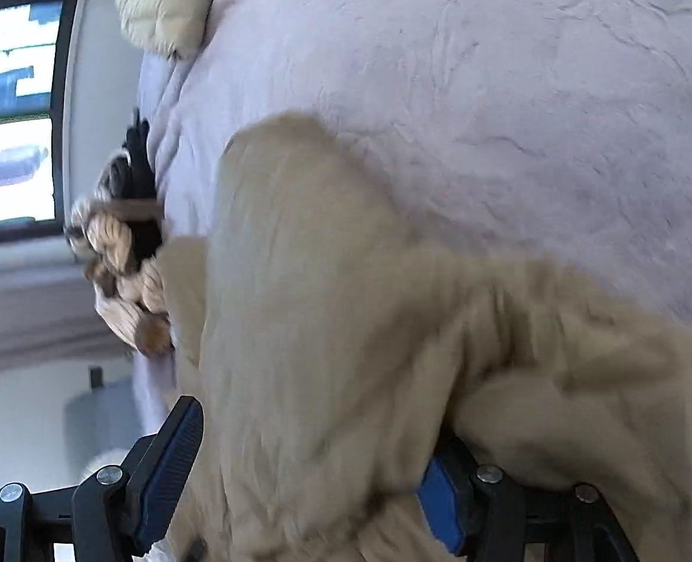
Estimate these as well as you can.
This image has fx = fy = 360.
<question>is point (28, 148) more distant from the lens than point (38, 55)</question>
<answer>Yep.</answer>
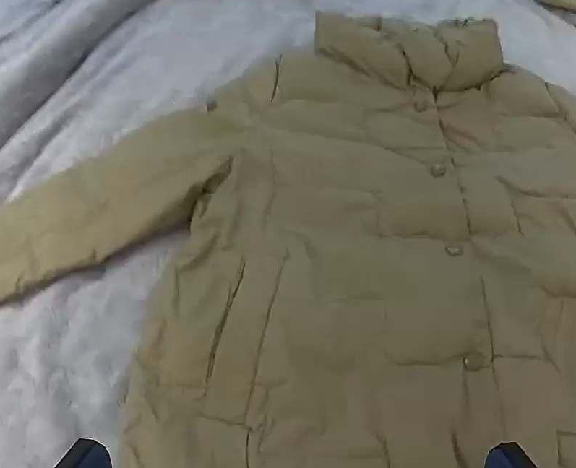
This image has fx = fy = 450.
<question>is point (443, 205) more distant from the lens than point (142, 34)</question>
<answer>Nope.</answer>
